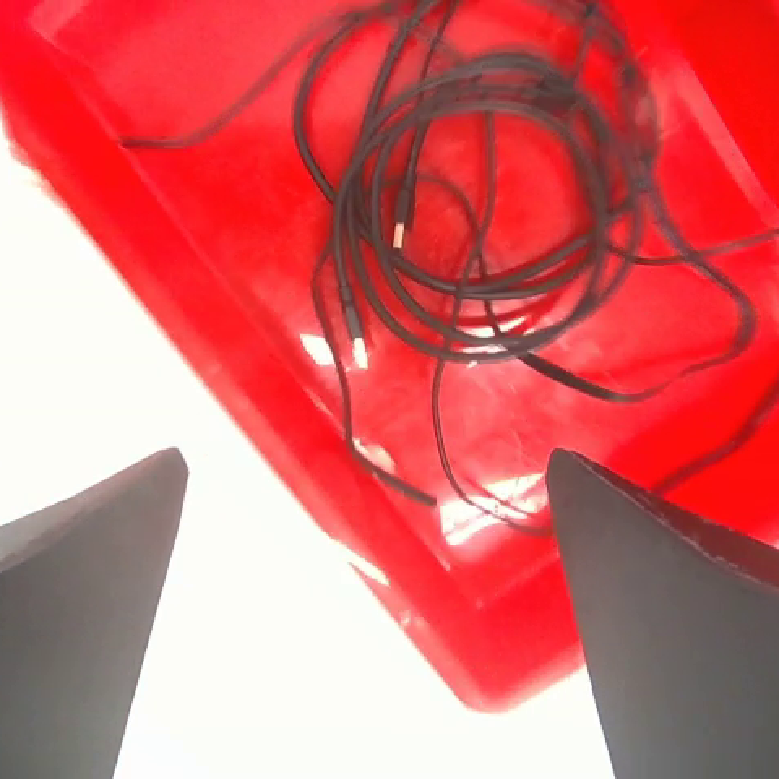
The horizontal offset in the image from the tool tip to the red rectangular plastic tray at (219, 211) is 3.1 in left.
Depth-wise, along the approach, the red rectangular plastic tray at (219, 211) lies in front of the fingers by 8.3 in.
